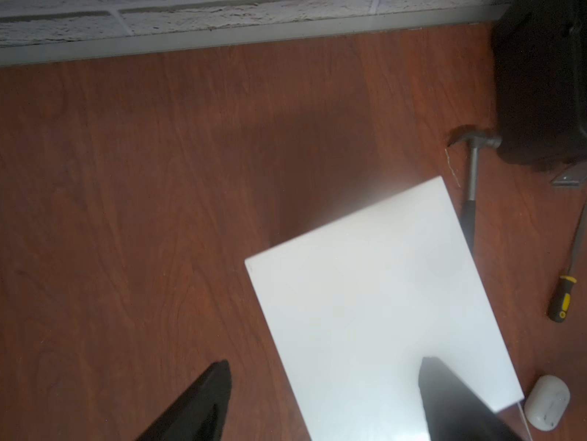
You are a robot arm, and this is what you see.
Question: my fingertips and the yellow-handled screwdriver, less than 700 mm apart? Answer yes or no.
Answer: yes

